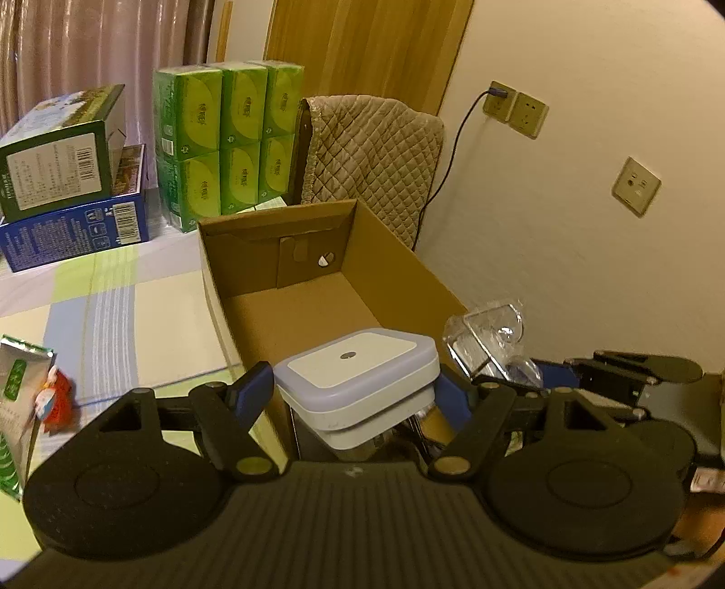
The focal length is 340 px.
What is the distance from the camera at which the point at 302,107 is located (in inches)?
24.76

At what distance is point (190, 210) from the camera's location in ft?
1.645

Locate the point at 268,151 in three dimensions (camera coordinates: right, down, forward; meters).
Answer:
(-0.156, -0.247, 0.566)

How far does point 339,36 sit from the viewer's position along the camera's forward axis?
22.38 inches

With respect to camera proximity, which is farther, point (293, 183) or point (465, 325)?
point (293, 183)

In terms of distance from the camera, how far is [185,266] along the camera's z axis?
46.6 centimetres

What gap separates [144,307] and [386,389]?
40.4 cm

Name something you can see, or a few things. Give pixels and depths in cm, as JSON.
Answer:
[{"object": "worktop", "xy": [150, 308], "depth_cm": 39.6}]

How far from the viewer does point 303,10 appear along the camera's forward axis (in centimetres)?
49.2

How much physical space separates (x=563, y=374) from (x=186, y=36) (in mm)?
1498

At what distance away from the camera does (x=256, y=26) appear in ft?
1.789

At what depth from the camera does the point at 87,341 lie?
331 millimetres

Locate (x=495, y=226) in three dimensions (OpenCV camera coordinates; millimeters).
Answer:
(355, -155, 798)

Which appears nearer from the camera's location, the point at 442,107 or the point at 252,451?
the point at 252,451

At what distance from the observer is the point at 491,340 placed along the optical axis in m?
0.214

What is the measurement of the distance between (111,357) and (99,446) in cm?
36.8

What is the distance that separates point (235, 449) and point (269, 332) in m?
0.363

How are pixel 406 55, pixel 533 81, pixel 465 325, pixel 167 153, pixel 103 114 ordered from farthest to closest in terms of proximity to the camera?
1. pixel 406 55
2. pixel 533 81
3. pixel 167 153
4. pixel 103 114
5. pixel 465 325
